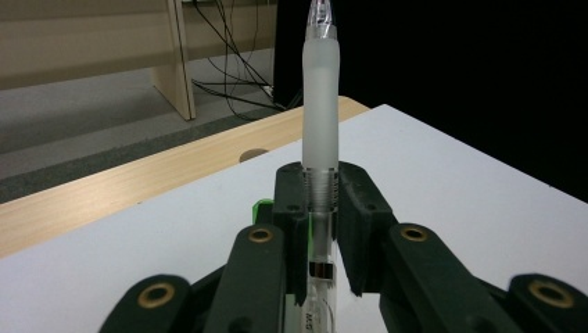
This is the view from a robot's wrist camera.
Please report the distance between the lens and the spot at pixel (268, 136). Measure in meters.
0.441 meters.
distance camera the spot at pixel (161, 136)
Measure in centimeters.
154.7 centimeters.
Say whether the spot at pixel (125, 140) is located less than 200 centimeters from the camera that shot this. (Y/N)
Y.
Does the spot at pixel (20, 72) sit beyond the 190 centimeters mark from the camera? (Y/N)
N.
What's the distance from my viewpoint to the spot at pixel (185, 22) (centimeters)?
141.6 centimeters.
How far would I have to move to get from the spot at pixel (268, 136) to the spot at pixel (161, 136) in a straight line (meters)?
1.284 meters.
